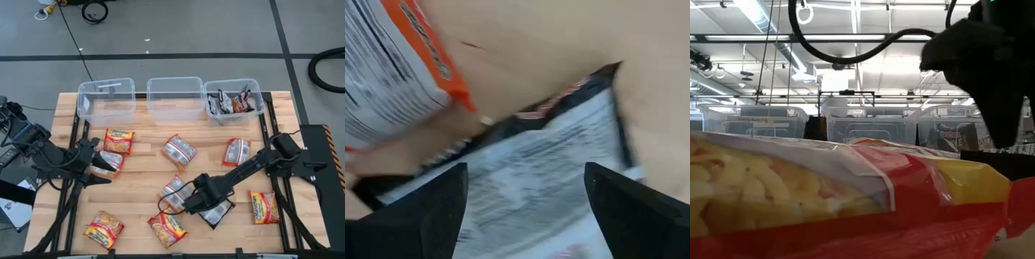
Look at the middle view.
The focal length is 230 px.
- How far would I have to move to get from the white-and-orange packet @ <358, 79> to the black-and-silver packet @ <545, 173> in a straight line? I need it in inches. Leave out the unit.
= 4.1
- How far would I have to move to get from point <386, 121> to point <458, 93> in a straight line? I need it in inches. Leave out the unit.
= 1.4
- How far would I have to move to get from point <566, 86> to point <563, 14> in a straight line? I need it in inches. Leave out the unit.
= 1.5
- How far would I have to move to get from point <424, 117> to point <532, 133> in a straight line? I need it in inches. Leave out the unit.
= 2.2
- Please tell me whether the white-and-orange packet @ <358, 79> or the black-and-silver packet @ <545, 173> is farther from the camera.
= black-and-silver packet
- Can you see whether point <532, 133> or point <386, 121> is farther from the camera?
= point <532, 133>
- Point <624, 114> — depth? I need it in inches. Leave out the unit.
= 5.6
